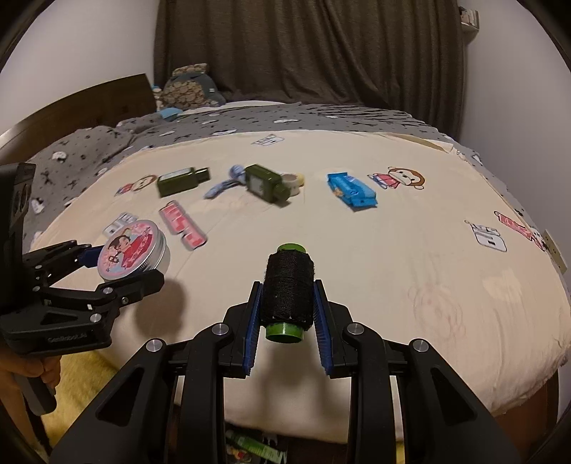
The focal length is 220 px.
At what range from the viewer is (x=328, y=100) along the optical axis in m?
1.289

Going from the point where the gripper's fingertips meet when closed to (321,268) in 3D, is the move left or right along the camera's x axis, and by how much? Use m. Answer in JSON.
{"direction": "right", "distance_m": 0.035}

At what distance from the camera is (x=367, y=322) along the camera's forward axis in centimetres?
16.6

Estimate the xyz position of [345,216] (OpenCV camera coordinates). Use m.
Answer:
(0.079, -0.024, 0.279)

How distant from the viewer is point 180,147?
0.612 m

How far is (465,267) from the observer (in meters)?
0.190

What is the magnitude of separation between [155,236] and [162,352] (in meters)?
0.115

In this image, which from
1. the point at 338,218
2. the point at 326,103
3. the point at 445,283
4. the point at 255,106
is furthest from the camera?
the point at 326,103

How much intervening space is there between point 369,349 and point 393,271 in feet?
0.527

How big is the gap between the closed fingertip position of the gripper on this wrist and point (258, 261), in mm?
106

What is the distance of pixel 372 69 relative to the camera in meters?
1.143

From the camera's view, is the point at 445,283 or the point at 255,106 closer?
the point at 445,283

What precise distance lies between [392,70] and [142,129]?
1725 mm

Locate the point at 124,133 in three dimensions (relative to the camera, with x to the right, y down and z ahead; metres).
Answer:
(-0.831, -0.529, 0.825)

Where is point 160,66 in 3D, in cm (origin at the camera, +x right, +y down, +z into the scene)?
(-109.8, -148.8, 127.6)

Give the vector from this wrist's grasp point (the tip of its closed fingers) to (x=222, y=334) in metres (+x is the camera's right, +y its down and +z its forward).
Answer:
(-0.024, 0.000, -0.056)

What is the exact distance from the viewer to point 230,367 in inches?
2.47

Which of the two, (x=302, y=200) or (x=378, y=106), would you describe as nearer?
(x=302, y=200)

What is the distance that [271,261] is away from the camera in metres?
0.119

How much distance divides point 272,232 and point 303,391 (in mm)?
181

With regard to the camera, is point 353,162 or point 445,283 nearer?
point 445,283

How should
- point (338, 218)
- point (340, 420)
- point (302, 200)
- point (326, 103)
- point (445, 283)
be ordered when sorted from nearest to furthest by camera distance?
point (340, 420)
point (445, 283)
point (338, 218)
point (302, 200)
point (326, 103)

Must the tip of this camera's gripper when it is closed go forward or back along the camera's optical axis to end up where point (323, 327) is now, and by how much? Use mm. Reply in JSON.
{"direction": "back", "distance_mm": 48}

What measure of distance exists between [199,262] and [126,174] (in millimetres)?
524

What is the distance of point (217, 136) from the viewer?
634 mm

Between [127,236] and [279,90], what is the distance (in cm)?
161.2

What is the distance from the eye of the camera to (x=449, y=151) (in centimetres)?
47.3
